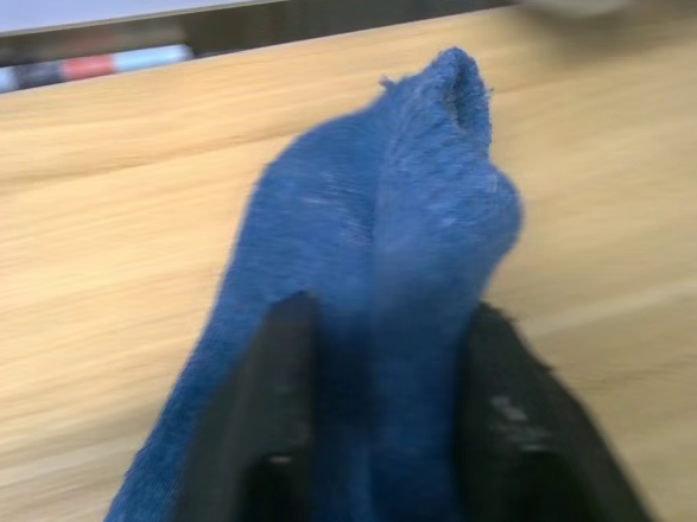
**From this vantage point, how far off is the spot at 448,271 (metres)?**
Approximately 0.074 metres.

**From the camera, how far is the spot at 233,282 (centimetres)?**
Roughly 10.6 centimetres.

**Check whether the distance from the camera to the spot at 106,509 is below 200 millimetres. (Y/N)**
Y

